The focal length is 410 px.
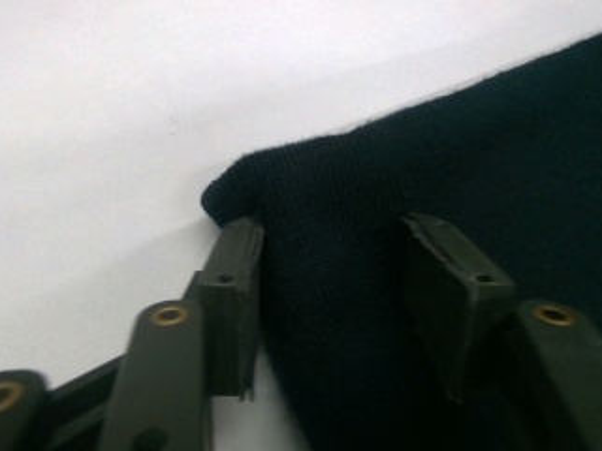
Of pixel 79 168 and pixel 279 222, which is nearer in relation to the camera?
pixel 279 222

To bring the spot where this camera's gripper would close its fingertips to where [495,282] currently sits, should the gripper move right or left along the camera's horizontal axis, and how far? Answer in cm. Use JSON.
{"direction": "right", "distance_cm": 2.6}

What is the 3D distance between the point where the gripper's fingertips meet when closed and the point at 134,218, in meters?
0.06

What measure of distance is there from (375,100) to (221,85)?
58 mm

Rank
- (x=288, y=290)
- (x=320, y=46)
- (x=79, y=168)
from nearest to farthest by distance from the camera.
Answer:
1. (x=288, y=290)
2. (x=79, y=168)
3. (x=320, y=46)

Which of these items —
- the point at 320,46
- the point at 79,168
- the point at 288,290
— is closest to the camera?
the point at 288,290

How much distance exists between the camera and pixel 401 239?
0.10 m

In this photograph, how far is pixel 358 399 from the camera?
0.277ft

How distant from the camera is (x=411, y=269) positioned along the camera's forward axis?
3.67 inches

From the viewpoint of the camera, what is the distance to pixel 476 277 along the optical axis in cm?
7.3

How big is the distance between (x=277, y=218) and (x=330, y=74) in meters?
0.09

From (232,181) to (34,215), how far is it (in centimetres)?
5.9

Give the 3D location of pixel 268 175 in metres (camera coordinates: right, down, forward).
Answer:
(-0.008, -0.012, 0.097)

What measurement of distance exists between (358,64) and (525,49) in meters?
0.09

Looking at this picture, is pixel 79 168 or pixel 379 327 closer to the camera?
pixel 379 327

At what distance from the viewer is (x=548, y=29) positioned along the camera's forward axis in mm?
205

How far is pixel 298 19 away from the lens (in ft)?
0.58

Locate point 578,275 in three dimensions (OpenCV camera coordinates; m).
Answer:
(0.075, 0.014, 0.111)

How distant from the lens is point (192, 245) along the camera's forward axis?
0.370 ft

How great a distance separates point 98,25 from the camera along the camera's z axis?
0.506ft

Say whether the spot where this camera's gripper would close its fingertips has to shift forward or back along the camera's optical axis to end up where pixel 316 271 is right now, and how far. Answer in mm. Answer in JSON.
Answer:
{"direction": "back", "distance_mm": 21}

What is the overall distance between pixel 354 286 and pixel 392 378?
0.02m

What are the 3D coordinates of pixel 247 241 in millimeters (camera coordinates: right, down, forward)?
(-11, 3, 86)

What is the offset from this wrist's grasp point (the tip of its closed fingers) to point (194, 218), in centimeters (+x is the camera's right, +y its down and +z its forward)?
(-3.8, -0.9, 0.5)

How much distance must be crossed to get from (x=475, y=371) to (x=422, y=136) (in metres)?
0.07

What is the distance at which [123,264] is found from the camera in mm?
108

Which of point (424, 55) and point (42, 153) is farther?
point (424, 55)
